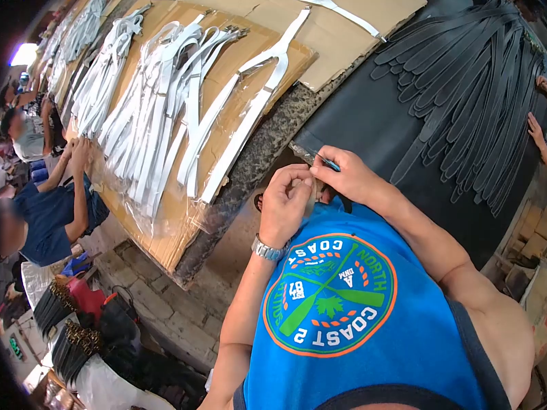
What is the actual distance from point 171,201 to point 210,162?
6.97 inches

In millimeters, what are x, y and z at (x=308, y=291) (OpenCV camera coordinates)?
(43, 111, 252)

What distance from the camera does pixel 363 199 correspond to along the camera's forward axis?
0.291 metres

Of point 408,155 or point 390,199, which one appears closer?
point 390,199

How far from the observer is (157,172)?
53.9 cm

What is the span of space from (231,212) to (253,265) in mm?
271

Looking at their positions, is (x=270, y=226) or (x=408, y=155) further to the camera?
(x=408, y=155)

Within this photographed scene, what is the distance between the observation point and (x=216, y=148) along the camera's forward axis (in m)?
0.501

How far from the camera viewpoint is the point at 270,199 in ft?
1.051

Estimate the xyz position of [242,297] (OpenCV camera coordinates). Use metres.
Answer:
(-0.054, 0.154, 0.327)

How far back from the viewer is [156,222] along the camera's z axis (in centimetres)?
59.4

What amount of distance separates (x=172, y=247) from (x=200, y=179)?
0.813 ft

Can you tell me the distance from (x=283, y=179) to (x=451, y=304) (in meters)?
0.290

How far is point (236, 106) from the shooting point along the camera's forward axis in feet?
1.518

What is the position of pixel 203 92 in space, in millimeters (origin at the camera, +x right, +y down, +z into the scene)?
(-186, -289, 467)

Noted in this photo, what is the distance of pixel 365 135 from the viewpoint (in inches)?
18.68

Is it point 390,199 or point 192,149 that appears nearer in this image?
point 390,199

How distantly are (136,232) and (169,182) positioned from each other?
248 mm

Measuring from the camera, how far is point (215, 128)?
1.593 ft

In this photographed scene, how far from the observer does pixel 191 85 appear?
0.450 m

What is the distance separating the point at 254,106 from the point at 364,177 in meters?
0.308
